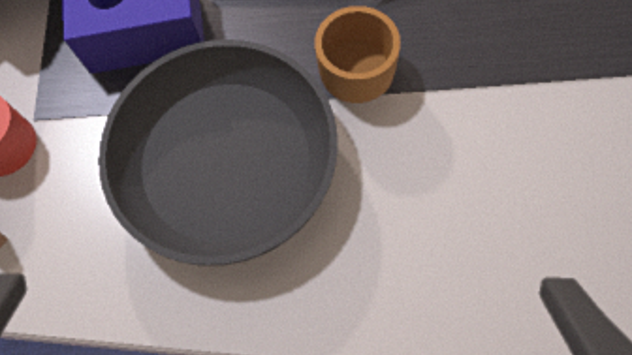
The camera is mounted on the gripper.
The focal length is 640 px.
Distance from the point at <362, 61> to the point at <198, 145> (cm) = 11
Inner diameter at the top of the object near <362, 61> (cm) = 4
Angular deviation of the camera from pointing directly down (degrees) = 19
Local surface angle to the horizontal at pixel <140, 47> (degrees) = 90
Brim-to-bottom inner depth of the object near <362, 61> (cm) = 3
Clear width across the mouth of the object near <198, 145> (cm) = 12
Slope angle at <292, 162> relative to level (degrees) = 0
